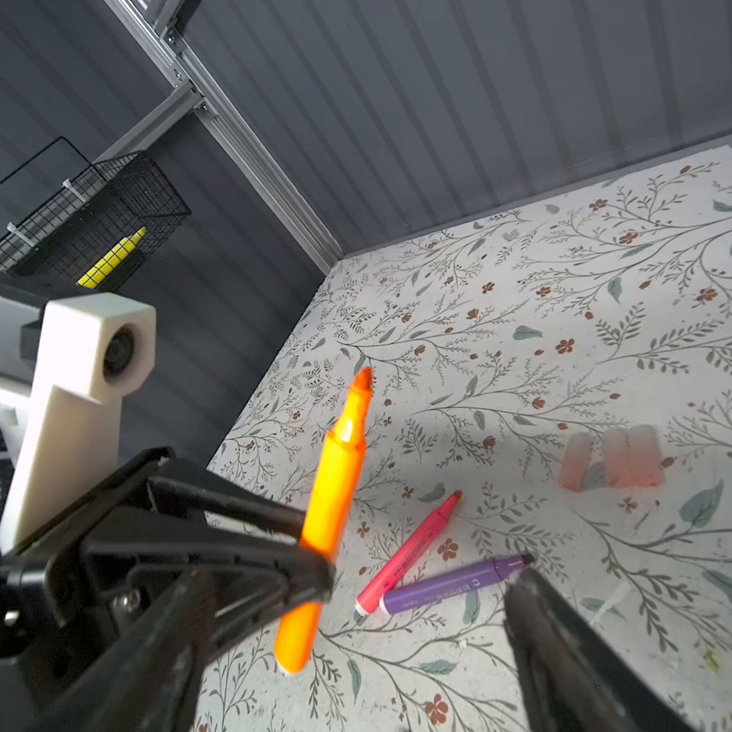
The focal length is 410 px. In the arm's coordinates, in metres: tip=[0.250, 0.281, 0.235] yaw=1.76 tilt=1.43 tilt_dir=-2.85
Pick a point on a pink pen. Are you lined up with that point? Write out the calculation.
Pink pen: pixel (409, 551)
Where the gripper would land if lowered straight down: below the picture
Offset right in the picture ≈ -0.093 m
Offset up in the picture ≈ 0.134 m
Picture right, in the arm's axes = (cos(yaw), sin(yaw)) = (cos(1.76), sin(1.76)) = (-0.188, 0.982)
Picture up, in the arm's axes = (-sin(yaw), cos(yaw)) = (-0.982, -0.188)
Move = offset right * picture right + offset up * picture up = -0.093 * (-0.188, 0.982) + 0.134 * (-0.982, -0.188) = (-0.114, -0.117) m
Target = tip + move = (0.250, 0.281) + (-0.114, -0.117) = (0.136, 0.164) m
Length of the move = sqrt((-0.114)^2 + (-0.117)^2) = 0.163 m
Lined up (within 0.02 m)? 0.163 >= 0.02, so no
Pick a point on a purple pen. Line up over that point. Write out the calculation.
Purple pen: pixel (450, 587)
Where the gripper would land if lowered straight down: below the picture
Offset right in the picture ≈ -0.064 m
Offset up in the picture ≈ 0.100 m
Picture right, in the arm's axes = (cos(yaw), sin(yaw)) = (cos(1.76), sin(1.76)) = (-0.188, 0.982)
Picture up, in the arm's axes = (-sin(yaw), cos(yaw)) = (-0.982, -0.188)
Move = offset right * picture right + offset up * picture up = -0.064 * (-0.188, 0.982) + 0.100 * (-0.982, -0.188) = (-0.086, -0.082) m
Target = tip + move = (0.250, 0.281) + (-0.086, -0.082) = (0.164, 0.199) m
Length of the move = sqrt((-0.086)^2 + (-0.082)^2) = 0.119 m
Already lined up (within 0.02 m)? 0.119 >= 0.02, so no
